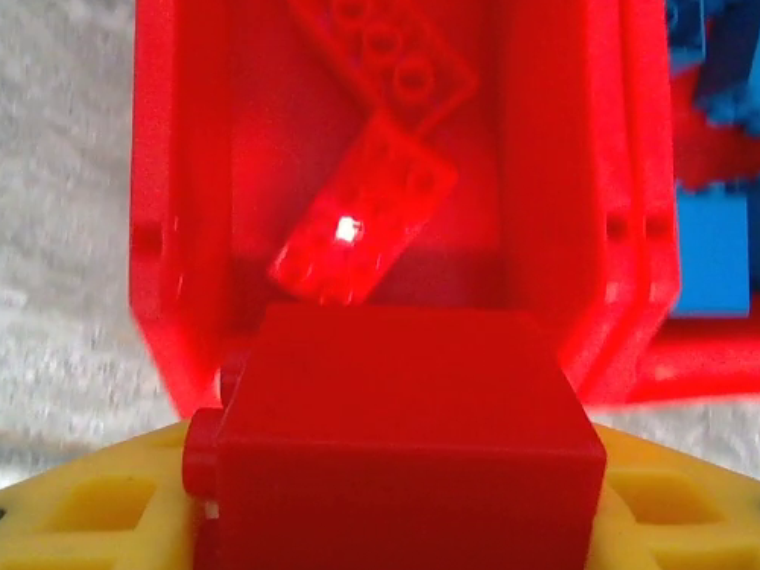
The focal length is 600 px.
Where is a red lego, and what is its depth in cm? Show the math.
Location: (394, 405)
Edges: (184, 444), (602, 444)
Span in the image = 602 − 184 = 418 px
Real span ≈ 4.3 cm
Distance from the camera = focal length × real span ÷ span in the image = 600 × 4.3 ÷ 418 = 6.2 cm
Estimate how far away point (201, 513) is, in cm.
6.6
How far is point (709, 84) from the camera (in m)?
0.222
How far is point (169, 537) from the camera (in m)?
0.058
